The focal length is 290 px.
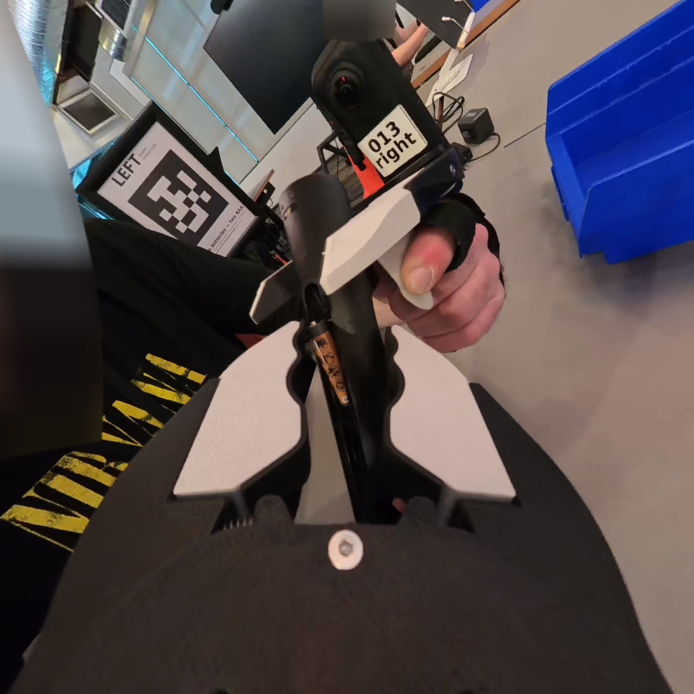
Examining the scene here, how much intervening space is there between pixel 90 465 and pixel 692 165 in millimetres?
542

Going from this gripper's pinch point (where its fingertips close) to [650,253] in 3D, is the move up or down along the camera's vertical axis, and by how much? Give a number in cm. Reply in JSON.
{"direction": "up", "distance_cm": 7.6}

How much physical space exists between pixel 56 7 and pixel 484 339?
15.078 feet

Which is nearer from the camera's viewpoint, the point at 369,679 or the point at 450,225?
the point at 369,679

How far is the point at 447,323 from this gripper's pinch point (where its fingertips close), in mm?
73

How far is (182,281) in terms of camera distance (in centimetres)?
38.9

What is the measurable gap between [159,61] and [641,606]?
6.501 m

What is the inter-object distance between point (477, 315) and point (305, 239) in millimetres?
121

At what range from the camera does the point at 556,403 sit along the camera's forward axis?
24.7 cm

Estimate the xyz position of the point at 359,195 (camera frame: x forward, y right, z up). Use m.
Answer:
(3.165, 0.140, 1.645)

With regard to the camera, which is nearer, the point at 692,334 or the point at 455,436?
the point at 455,436

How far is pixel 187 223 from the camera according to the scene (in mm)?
696

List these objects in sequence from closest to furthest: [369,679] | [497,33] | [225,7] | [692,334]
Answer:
[369,679]
[692,334]
[497,33]
[225,7]

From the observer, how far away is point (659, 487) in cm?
18.5

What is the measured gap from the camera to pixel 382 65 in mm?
164

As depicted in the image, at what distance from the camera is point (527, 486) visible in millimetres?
64

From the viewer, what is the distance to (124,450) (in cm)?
30.1

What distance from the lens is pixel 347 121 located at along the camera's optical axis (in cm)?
19.0

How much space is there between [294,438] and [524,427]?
0.249m

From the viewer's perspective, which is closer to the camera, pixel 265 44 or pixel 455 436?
pixel 455 436

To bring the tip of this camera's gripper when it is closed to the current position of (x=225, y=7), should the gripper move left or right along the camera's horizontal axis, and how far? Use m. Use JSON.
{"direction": "left", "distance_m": 1.104}

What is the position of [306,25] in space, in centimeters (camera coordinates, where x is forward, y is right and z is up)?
(267.4, -37.3, 295.3)

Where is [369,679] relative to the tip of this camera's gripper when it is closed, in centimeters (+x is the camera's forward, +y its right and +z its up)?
(-10.7, 0.3, -5.1)

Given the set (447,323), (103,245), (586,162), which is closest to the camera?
(447,323)

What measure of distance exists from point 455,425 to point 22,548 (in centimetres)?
36.3

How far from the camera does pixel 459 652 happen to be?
39 mm

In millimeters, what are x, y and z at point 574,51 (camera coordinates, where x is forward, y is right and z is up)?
(653, 510, 663)
